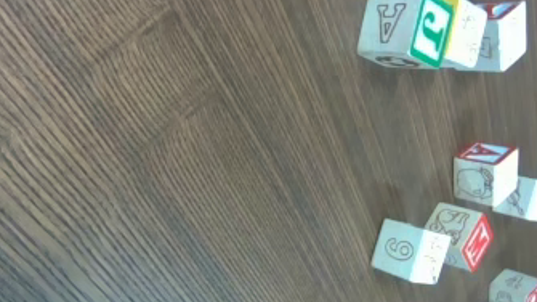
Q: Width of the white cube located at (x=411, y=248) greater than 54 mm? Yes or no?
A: No
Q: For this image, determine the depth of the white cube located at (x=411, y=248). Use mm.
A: 292 mm
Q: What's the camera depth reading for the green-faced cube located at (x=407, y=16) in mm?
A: 238 mm
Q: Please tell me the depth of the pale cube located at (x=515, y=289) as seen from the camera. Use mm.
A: 422 mm
